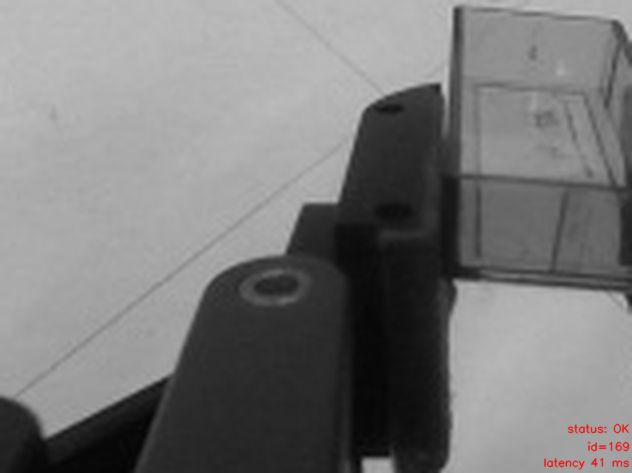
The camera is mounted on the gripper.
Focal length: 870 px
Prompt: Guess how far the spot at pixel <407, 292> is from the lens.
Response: 85mm

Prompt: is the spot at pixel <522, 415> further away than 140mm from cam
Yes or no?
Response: yes

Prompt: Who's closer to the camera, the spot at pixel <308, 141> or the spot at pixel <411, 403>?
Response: the spot at pixel <411, 403>

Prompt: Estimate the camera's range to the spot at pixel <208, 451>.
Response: 63mm

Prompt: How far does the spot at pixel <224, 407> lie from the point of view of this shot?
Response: 67mm

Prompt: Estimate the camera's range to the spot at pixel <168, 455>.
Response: 63mm

